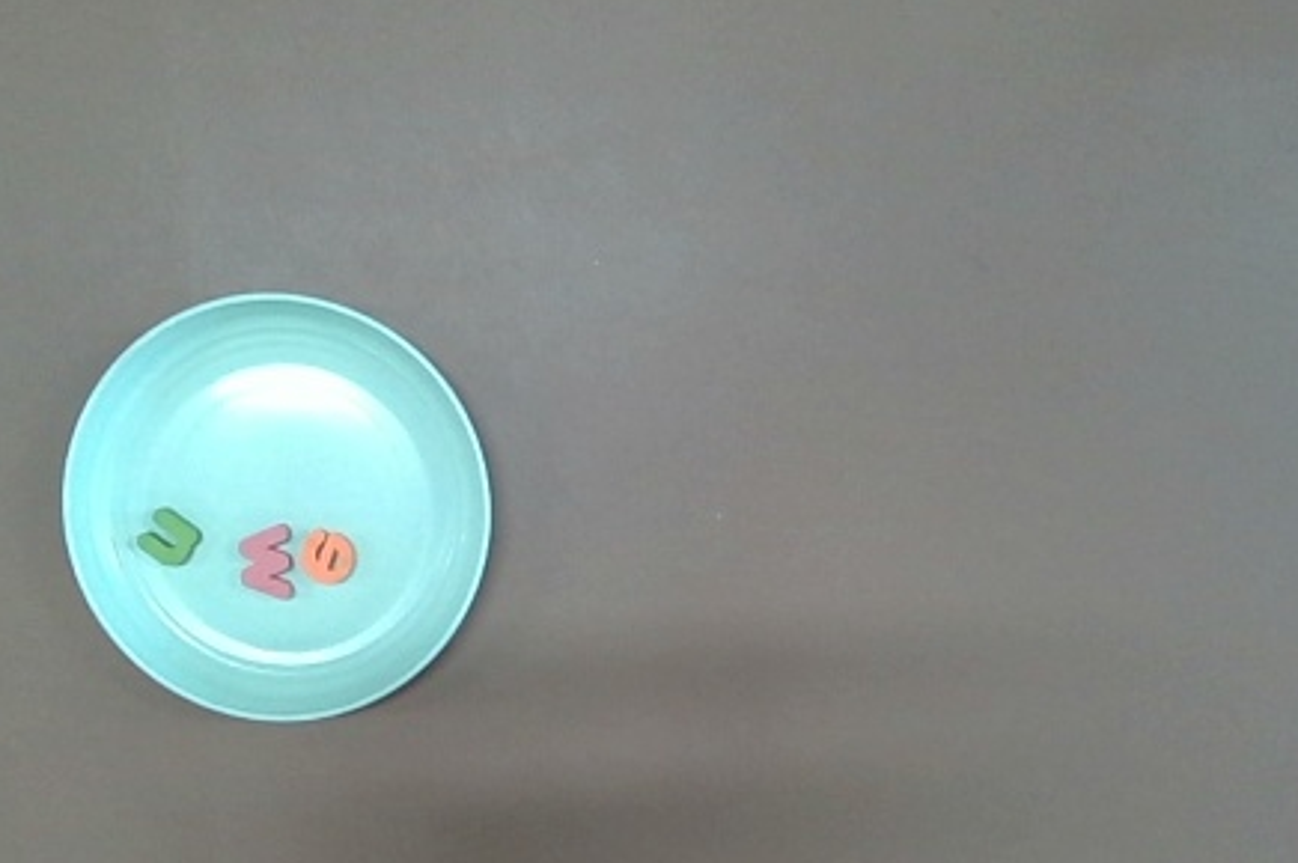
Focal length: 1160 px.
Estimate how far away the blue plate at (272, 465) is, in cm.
54.0
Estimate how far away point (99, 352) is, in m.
0.548
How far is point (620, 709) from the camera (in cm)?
57.2
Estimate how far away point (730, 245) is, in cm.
53.7
